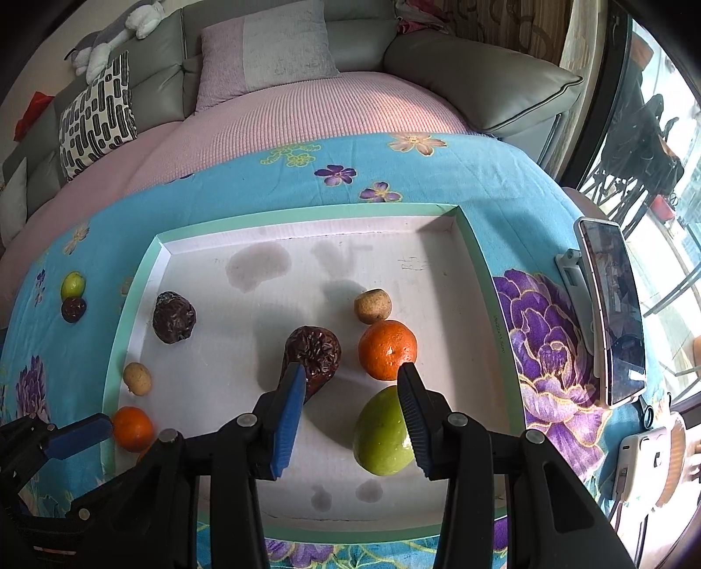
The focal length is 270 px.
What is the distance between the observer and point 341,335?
18.4cm

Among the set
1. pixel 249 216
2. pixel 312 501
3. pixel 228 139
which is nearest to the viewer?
pixel 312 501

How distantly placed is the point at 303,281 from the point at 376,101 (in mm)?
412

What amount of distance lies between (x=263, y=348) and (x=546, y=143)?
2.166ft

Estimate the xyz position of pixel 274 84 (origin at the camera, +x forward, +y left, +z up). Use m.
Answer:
(0.510, 0.193, 0.564)

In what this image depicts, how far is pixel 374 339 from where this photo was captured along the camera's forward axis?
15.3 cm

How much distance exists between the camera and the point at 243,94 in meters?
0.51

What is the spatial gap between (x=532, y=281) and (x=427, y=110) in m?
0.39

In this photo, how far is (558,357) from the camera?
15.8 cm

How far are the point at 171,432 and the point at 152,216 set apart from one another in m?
0.34

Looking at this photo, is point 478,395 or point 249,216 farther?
point 249,216

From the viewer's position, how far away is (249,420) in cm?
7.7

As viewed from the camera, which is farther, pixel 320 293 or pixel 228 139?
pixel 228 139

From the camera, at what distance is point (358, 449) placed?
127 mm

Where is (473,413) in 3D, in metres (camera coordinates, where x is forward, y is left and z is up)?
(0.151, -0.081, -0.073)

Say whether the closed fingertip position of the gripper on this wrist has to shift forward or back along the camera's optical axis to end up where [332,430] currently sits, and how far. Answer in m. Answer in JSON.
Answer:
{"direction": "forward", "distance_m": 0.024}

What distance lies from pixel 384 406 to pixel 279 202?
0.23m

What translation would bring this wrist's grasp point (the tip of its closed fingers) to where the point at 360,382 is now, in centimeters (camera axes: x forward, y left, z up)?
(3.9, -0.6, -1.6)

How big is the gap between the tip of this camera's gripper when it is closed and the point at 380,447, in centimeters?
4.1

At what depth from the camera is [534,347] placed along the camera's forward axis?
16.6cm

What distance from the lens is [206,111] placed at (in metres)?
0.50

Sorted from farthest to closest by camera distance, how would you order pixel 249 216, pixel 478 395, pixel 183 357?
pixel 249 216 > pixel 183 357 > pixel 478 395

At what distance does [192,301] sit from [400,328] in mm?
175

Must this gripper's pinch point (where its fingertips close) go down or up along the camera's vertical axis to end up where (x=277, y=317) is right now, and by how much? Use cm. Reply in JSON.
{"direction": "up", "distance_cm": 2.4}

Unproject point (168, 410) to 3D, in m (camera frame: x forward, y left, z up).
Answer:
(0.159, 0.138, -0.083)

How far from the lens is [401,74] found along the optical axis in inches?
21.38

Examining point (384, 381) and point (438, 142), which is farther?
point (438, 142)
